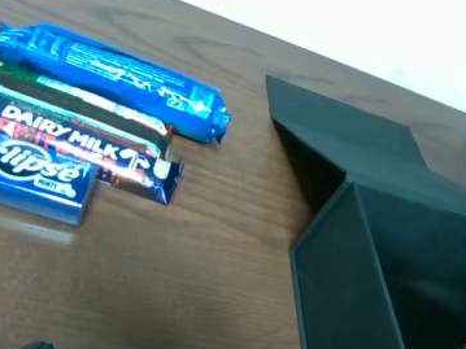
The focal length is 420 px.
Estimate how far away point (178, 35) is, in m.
0.45
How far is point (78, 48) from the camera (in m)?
0.30
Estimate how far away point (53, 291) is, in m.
0.23
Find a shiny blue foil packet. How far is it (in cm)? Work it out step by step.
Pixel: (40, 47)
Opposite edges: (0, 29), (227, 123)
Size in the image = √((227 − 0)² + (123 − 29)²) = 246 px
Real size ≈ 17.2 cm
Depth = focal length × real size ÷ size in the image = 420 × 17.2 ÷ 246 = 29.4 cm
